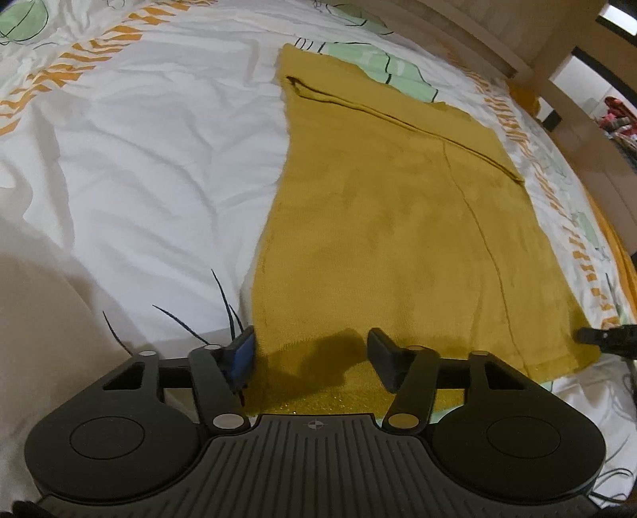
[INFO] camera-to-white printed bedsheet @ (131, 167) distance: 15.3 cm
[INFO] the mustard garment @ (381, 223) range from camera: 20.6 cm
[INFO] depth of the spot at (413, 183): 25.2 cm
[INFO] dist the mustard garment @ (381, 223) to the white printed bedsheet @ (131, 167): 17.3 cm
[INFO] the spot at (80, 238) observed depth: 12.2 cm
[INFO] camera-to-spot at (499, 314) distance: 20.5 cm
